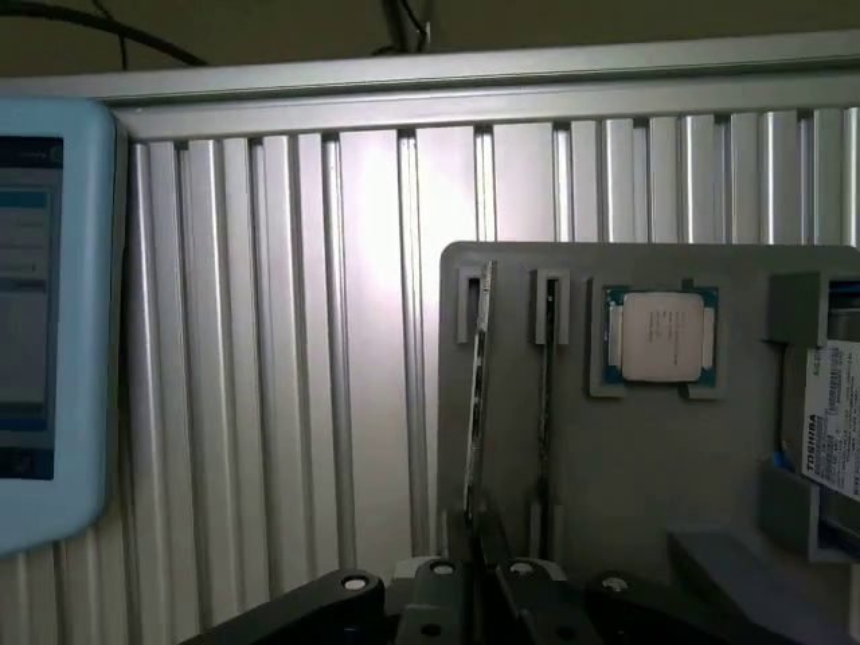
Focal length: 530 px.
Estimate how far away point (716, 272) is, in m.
0.256
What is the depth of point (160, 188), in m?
0.279
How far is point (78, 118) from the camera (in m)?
0.247
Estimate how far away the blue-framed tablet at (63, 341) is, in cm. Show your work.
True span ≈ 20.8 cm
Edge pixels: (63, 100), (63, 536)
Span in the image = 536 - 100 = 436 px
Distance from the camera = focal length × true span / span in the image = 530 × 20.8 / 436 = 25.3 cm
